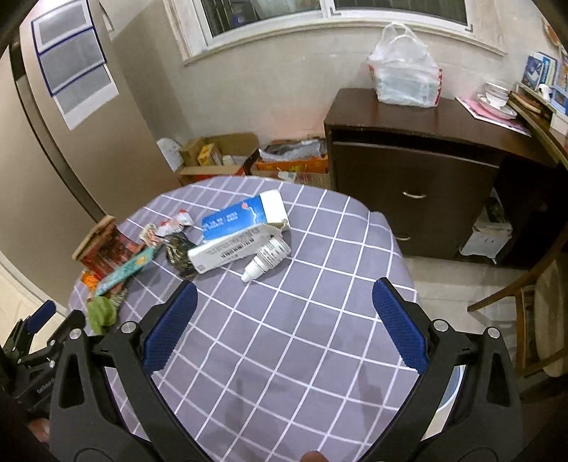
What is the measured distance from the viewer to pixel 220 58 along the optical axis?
2.820ft

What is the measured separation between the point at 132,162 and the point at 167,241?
804mm

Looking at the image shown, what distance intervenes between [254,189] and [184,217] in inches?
4.50

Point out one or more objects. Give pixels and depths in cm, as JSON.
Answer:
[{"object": "dark brown cabinet", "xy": [408, 177], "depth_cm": 58.7}, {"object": "white plastic bag", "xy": [404, 75], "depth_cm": 51.8}, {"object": "open cardboard box", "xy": [220, 152], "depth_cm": 133.2}, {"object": "orange carton", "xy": [293, 165], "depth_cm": 97.2}, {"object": "purple cloth", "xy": [320, 319], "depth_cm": 18.5}]

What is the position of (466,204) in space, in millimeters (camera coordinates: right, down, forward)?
(613, -49, 553)

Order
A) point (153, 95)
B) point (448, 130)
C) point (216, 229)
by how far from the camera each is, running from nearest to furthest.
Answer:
point (216, 229), point (448, 130), point (153, 95)

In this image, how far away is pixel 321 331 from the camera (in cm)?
17.7

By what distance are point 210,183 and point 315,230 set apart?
214 millimetres

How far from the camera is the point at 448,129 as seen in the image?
465 mm

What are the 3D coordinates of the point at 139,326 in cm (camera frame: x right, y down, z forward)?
(-5.8, 4.2, 6.5)

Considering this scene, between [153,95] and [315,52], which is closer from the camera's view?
[315,52]

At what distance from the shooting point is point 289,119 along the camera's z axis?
1.047 metres

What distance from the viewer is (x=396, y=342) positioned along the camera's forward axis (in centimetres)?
7.8

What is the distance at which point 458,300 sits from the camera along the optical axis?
0.702 m

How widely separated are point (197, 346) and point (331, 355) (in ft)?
0.432

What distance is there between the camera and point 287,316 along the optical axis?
0.193 m

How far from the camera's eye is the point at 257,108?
1051 mm

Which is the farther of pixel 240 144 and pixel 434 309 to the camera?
pixel 240 144
